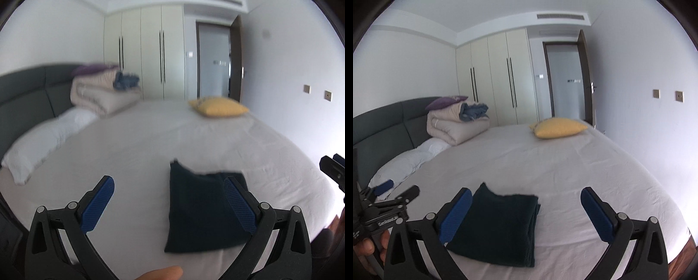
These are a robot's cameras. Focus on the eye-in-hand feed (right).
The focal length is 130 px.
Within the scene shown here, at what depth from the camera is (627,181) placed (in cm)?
39.8

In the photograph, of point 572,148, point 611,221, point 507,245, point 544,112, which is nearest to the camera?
point 611,221

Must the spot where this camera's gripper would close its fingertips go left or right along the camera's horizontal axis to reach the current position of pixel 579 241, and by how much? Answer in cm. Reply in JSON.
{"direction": "right", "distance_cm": 12.9}

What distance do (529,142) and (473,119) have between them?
748mm

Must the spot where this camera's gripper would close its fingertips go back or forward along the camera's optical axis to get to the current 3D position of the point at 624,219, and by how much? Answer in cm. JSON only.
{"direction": "back", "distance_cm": 6.7}

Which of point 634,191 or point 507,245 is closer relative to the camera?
point 507,245

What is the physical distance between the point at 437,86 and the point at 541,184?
231.6cm

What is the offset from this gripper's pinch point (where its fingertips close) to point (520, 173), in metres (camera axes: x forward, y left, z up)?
(0.492, 0.029, -0.082)

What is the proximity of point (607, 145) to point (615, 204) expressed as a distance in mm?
477

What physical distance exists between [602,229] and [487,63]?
299.4 cm

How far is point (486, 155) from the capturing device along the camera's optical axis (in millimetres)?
922

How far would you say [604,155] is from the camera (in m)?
0.62

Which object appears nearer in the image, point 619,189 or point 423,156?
point 619,189

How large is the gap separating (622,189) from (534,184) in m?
0.35

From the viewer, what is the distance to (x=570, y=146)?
801 millimetres

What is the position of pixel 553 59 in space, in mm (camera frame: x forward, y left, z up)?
(3320, -815, 2665)

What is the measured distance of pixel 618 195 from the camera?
0.35 m

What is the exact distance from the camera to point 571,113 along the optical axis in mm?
3909

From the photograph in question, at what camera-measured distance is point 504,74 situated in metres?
2.42

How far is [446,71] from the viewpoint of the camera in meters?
1.89

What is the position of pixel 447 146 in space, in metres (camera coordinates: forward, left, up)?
(1.246, 0.848, 0.026)

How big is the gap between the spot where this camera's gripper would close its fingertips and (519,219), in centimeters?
23.4

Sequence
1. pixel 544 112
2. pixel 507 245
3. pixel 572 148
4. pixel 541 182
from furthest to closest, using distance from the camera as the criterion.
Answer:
pixel 544 112
pixel 572 148
pixel 541 182
pixel 507 245

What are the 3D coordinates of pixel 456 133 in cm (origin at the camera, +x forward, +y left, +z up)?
(123.9, 72.2, 15.8)

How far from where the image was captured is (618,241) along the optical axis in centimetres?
4.7

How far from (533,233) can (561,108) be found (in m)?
4.01

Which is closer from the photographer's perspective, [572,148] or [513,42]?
[572,148]
